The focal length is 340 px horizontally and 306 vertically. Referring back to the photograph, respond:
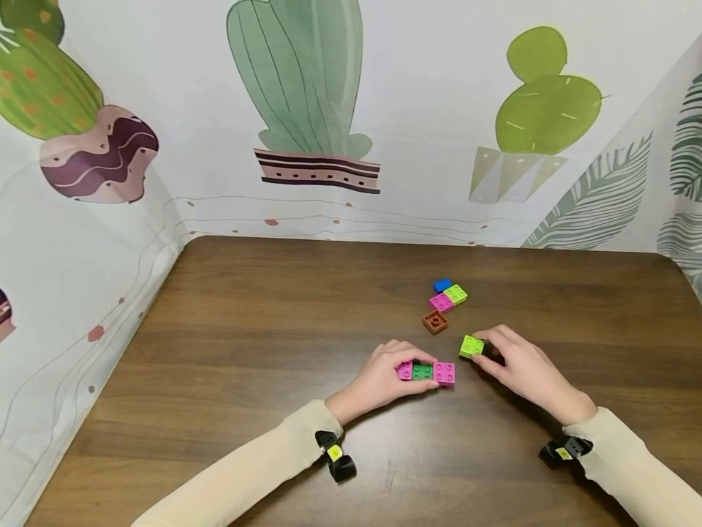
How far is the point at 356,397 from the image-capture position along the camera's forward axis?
0.463 m

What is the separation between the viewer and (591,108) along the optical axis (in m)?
0.374

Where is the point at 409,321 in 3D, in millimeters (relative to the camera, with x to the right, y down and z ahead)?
(103, 114, 594)

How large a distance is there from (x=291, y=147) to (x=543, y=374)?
492mm

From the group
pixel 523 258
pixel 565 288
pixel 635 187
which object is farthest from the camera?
pixel 523 258

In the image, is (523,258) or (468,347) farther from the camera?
(523,258)

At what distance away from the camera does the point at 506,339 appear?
469 millimetres

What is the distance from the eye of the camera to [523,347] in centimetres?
45.3

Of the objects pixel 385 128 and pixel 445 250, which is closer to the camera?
pixel 385 128

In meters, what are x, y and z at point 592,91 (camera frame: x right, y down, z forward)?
(0.273, -0.217, 0.357)

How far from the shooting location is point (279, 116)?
0.467m

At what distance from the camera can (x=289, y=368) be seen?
1.863ft

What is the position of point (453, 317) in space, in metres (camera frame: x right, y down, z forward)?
(0.182, 0.107, 0.593)

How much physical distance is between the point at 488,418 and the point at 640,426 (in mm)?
219

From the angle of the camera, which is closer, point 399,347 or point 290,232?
point 399,347

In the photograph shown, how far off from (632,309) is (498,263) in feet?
0.817

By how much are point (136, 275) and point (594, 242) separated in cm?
82.7

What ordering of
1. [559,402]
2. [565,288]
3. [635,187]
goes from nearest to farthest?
1. [559,402]
2. [635,187]
3. [565,288]

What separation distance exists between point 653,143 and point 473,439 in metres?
0.516

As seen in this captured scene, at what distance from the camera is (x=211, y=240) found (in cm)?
76.5

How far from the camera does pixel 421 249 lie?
703mm

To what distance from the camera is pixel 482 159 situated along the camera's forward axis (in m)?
0.472

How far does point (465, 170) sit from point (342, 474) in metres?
0.488
